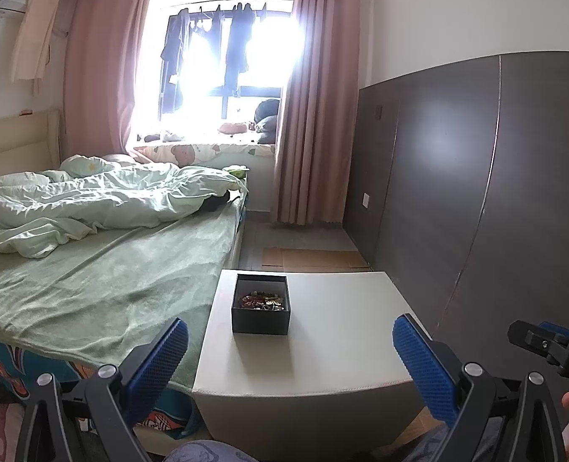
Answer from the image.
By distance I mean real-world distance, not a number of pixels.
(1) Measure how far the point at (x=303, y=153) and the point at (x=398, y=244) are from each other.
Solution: 3.2 feet.
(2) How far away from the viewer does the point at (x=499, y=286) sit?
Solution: 1.8 feet.
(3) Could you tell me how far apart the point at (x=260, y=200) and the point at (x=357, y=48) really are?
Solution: 4.9 feet.
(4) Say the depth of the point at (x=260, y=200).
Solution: 7.0 feet.
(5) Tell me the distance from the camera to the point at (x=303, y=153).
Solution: 6.1 feet.
